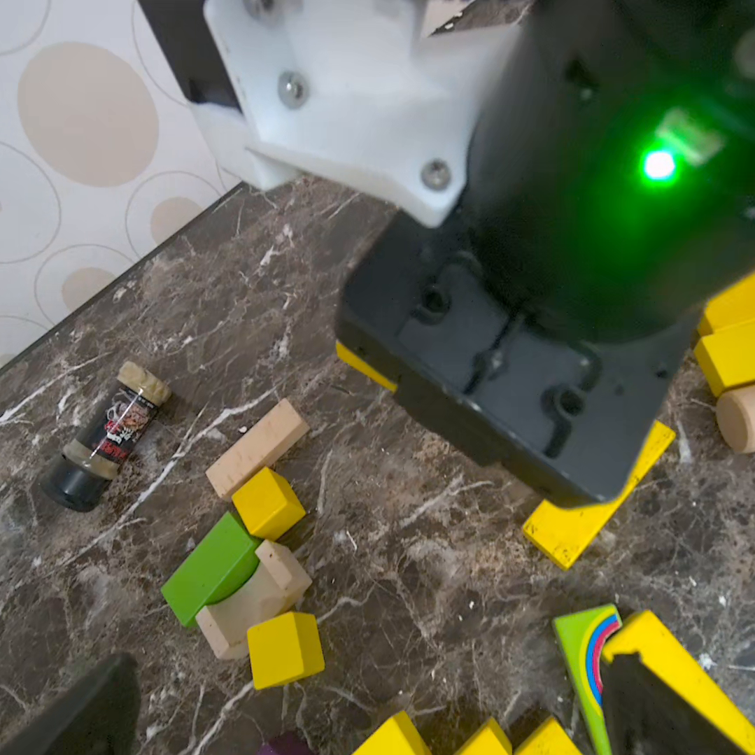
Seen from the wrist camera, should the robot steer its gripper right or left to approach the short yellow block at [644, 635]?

right

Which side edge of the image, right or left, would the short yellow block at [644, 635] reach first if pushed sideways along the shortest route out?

right

